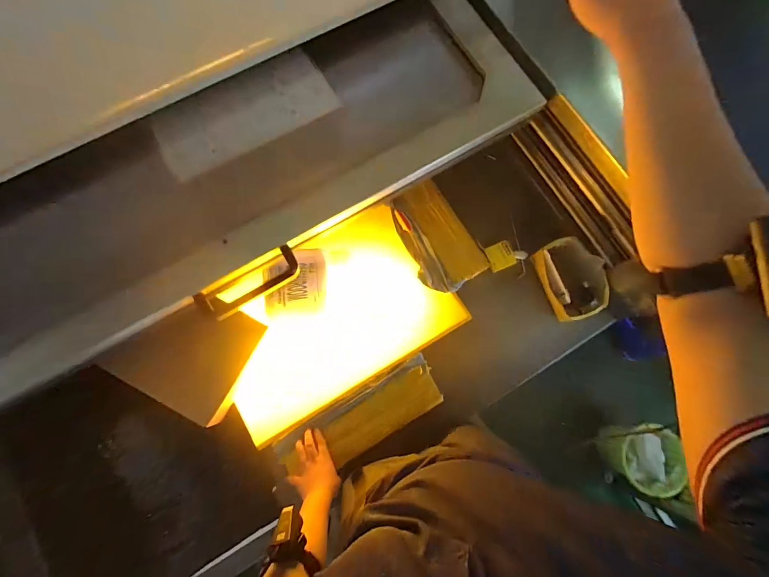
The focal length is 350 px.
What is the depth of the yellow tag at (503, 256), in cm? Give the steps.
Endpoints: (488, 261), (514, 251)
Physical span ≈ 7.6 cm
Apparent span = sqrt((514 - 488)^2 + (261 - 251)^2) = 28 px
Distance from the camera = focal length * physical span / apparent span = 350 * 7.6 / 28 = 95.0 cm
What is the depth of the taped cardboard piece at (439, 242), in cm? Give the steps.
Endpoints: (403, 191), (464, 283)
Physical span ≈ 30.2 cm
Apparent span = sqrt((464 - 403)^2 + (283 - 191)^2) = 110 px
Distance from the camera = focal length * physical span / apparent span = 350 * 30.2 / 110 = 96.1 cm
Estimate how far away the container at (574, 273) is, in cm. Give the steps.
Endpoints: (557, 239), (591, 316)
Physical span ≈ 22.1 cm
Apparent span = sqrt((591 - 557)^2 + (316 - 239)^2) = 84 px
Distance from the camera = focal length * physical span / apparent span = 350 * 22.1 / 84 = 92.1 cm
